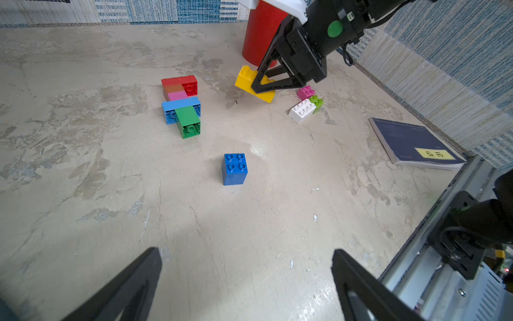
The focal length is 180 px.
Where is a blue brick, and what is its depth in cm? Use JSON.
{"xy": [234, 167], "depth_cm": 25.7}
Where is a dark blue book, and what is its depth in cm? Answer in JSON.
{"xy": [412, 146], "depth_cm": 42.8}
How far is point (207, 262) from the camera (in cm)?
22.1
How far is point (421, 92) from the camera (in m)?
0.558
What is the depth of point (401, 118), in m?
0.511
